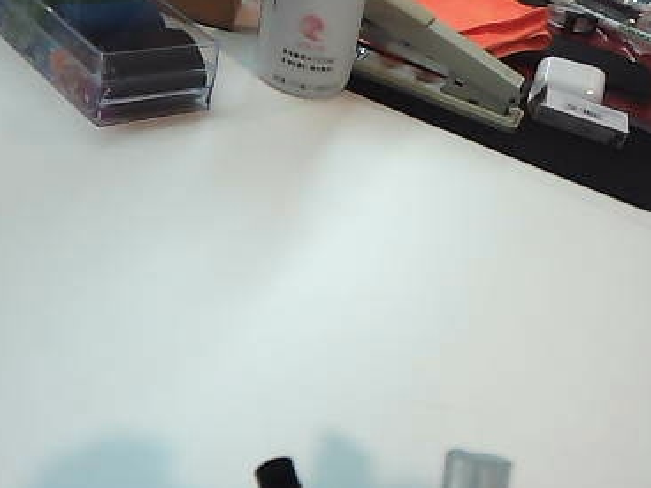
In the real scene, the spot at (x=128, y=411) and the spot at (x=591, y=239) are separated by 11.7 inches, point to point.
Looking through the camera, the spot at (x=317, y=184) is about 18.1 inches away.
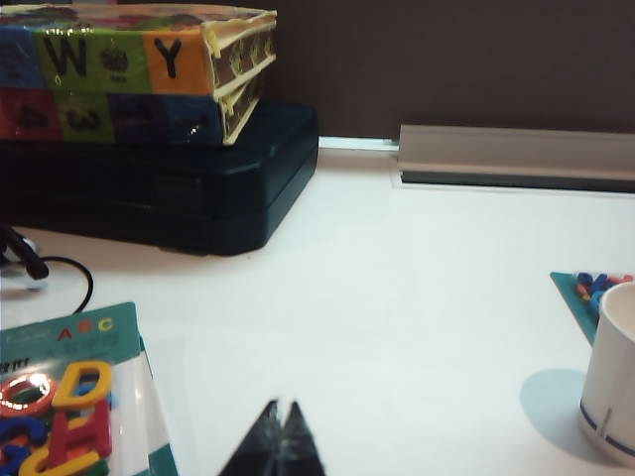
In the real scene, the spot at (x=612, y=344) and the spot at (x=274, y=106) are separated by 18.9 inches, point to point.
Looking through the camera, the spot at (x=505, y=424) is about 11.0 inches away.
